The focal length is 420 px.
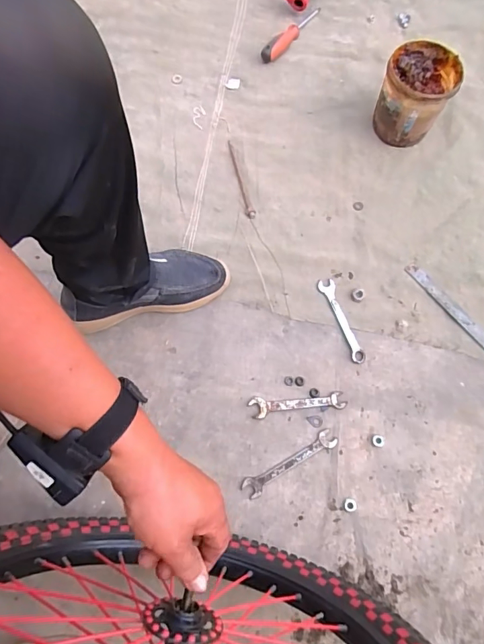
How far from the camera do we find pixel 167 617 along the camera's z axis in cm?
36.6

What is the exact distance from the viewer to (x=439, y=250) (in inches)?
28.42

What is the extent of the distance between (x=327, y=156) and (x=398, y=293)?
11.82 inches

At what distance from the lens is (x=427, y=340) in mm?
689

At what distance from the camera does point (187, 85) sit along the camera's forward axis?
2.831 ft

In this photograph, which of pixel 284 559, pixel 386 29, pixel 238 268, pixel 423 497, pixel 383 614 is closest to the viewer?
pixel 383 614

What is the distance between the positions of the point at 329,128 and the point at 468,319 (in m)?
0.45

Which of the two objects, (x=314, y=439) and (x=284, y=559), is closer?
(x=284, y=559)

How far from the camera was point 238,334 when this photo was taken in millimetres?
710

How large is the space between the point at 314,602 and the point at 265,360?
331 millimetres

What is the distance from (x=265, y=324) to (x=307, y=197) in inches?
10.34

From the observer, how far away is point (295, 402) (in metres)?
0.67

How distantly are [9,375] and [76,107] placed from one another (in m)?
0.18

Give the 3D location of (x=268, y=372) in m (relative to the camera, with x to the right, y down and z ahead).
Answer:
(0.045, 0.081, 0.687)

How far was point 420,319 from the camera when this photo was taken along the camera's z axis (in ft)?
2.29

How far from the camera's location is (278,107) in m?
0.83

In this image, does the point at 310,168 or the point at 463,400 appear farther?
the point at 310,168

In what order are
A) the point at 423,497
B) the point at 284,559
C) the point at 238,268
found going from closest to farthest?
the point at 284,559 → the point at 423,497 → the point at 238,268

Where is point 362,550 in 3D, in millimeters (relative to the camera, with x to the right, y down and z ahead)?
(175, 329, 605)

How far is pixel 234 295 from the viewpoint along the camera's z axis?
73.1cm

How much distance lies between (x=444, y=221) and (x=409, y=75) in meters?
0.26

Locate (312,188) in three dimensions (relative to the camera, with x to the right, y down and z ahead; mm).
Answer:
(136, -253, 786)

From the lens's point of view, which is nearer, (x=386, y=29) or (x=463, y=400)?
(x=463, y=400)
